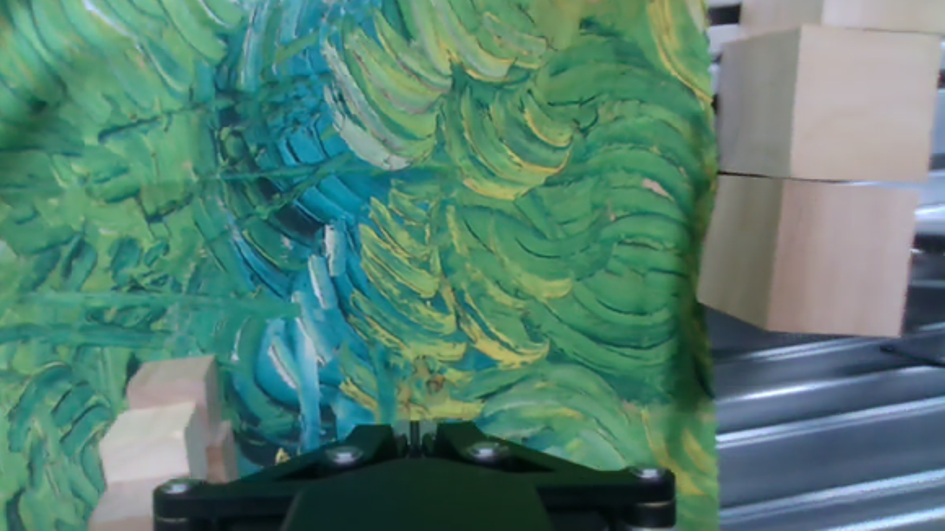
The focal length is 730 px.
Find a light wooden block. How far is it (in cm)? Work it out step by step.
Pixel: (153, 442)
Endpoints: (99, 447), (208, 439)
Apparent span = √((208 - 99)² + (447 - 439)²) = 109 px
Actual span ≈ 4.1 cm
Depth = focal length × actual span / apparent span = 730 × 4.1 / 109 = 27.5 cm
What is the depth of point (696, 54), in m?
0.332
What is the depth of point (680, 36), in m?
0.331
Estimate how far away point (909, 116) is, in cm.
28.8
